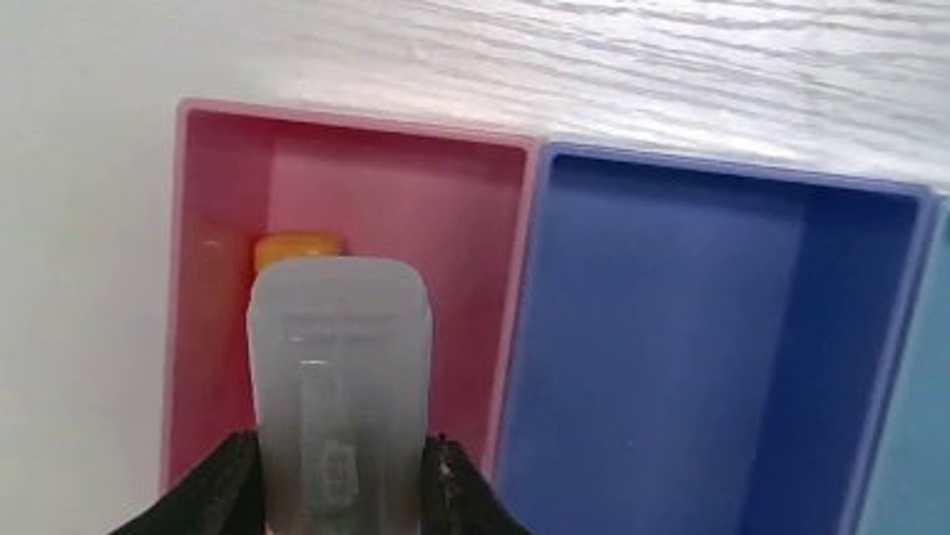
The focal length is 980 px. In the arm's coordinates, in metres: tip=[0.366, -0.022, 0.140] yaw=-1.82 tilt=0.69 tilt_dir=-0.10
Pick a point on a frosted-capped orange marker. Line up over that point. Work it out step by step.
Frosted-capped orange marker: at (341, 344)
Where the gripper would land: (344, 460)
Offset right in the image ≈ 0.003 m
Offset up in the image ≈ 0.021 m
Image right, in the arm's axes = (cos(yaw), sin(yaw)) = (cos(-1.82), sin(-1.82)) = (-0.247, -0.969)
Image up, in the arm's axes = (-sin(yaw), cos(yaw)) = (0.969, -0.247)
Move = offset right × image right + offset up × image up = 0.003 × (-0.247, -0.969) + 0.021 × (0.969, -0.247) = (0.020, -0.008) m
Goal = tip + move = (0.366, -0.022) + (0.020, -0.008) = (0.386, -0.030) m
Distance to move = √(0.020² + (-0.008)²) = 0.022 m
Already lined up (within 0.02 m)? 0.022 ≥ 0.02, so no
